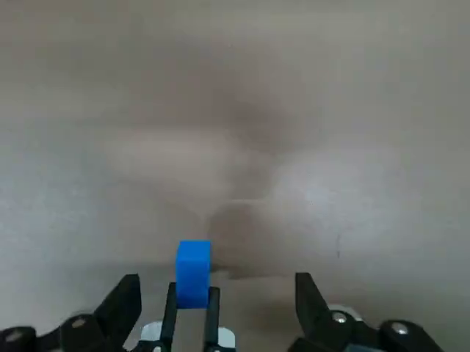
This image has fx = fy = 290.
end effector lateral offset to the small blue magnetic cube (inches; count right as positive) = -0.5
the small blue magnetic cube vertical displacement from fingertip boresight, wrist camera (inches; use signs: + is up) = 0.7
